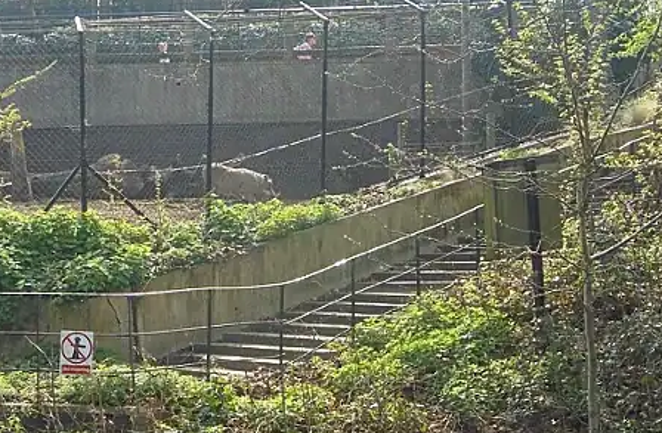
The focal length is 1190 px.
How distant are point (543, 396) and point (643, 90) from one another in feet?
23.2

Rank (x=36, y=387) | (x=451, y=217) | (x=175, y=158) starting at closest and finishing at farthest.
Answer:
(x=36, y=387) < (x=451, y=217) < (x=175, y=158)

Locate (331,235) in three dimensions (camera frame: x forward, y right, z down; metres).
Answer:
(14.89, 0.01, 0.24)

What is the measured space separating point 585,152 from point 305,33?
10597mm

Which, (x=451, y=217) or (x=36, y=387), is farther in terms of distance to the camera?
(x=451, y=217)

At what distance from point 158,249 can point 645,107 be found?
754 centimetres

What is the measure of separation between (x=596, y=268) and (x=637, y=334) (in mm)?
1065

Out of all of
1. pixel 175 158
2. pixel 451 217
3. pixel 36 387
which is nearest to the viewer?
pixel 36 387

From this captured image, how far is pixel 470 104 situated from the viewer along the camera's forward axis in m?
19.4

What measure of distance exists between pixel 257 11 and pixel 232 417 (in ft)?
23.7

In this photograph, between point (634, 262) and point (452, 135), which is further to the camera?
point (452, 135)

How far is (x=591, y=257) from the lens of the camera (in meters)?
10.2

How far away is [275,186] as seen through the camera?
18520 millimetres

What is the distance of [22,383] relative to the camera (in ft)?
36.9

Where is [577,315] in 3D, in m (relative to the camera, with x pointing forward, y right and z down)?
(12.00, 2.46, 0.99)

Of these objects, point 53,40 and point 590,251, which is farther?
point 53,40

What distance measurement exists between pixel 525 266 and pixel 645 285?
1.44 meters

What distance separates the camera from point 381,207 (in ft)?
50.3

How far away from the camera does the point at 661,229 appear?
42.1 ft

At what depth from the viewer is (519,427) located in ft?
35.3

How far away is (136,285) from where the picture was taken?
12.9m

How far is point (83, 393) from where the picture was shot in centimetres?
1081

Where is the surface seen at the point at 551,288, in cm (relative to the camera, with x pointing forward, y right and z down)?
(1243, 228, 75)
